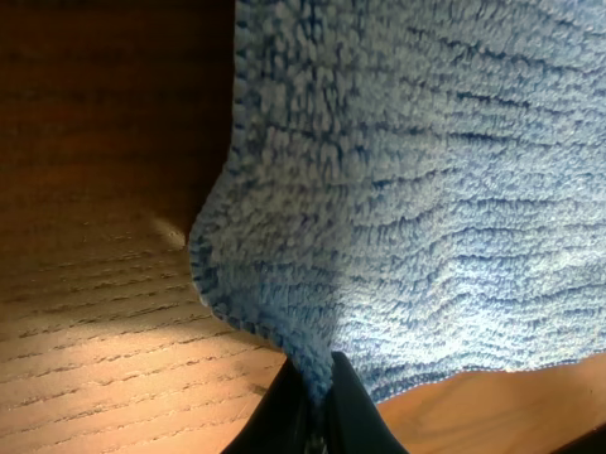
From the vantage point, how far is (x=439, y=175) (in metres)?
0.089

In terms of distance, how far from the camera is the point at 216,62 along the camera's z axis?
62 mm

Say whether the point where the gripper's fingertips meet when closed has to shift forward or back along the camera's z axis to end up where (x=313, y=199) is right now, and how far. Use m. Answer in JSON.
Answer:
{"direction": "back", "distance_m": 0.017}

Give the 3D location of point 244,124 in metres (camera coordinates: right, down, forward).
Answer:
(-0.009, -0.017, 0.067)

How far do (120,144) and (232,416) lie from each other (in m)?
0.075

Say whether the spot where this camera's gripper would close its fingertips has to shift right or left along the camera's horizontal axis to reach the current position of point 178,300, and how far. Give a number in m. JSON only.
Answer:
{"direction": "left", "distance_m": 0.025}

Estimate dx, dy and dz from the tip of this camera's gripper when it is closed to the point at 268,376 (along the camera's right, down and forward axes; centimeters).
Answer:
(-1.0, 0.3, 0.5)

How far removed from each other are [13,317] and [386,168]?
0.231 ft

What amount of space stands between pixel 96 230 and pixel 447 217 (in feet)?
0.240

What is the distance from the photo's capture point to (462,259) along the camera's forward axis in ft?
0.348

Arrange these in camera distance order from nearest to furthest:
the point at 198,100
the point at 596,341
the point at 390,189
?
the point at 198,100 → the point at 390,189 → the point at 596,341

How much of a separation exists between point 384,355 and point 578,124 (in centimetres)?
7.8

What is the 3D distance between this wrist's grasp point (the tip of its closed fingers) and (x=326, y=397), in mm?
21

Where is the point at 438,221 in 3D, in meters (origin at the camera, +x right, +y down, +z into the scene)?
(0.032, -0.001, 0.094)

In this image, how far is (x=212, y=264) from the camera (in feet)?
0.246

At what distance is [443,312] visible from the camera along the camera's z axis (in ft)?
0.370

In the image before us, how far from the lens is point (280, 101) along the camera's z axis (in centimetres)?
6.7

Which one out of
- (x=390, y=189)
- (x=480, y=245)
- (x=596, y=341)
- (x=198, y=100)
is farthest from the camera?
(x=596, y=341)

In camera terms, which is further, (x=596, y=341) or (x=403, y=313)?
(x=596, y=341)

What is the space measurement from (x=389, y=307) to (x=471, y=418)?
117 millimetres

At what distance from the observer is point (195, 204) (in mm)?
70

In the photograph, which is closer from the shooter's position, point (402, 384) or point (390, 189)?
point (390, 189)

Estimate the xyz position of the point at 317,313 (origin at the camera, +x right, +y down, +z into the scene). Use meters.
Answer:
(0.003, 0.019, 0.090)

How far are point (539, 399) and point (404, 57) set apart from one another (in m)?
0.205

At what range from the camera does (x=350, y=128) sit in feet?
0.244

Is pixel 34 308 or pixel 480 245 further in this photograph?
pixel 480 245

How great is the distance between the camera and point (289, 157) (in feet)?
0.236
